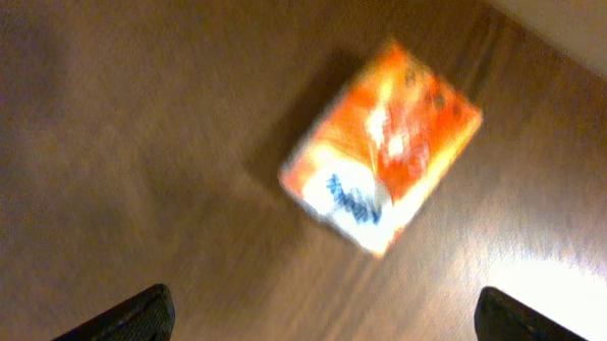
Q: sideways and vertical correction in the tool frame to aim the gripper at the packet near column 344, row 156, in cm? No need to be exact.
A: Right 1 centimetre, up 2 centimetres.
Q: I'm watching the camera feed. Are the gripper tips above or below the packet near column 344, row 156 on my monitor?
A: In the image, the gripper tips are below the packet near column 344, row 156.
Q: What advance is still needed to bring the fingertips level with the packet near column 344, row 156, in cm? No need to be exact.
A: 6 centimetres.
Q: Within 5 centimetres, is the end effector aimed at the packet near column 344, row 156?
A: Yes.
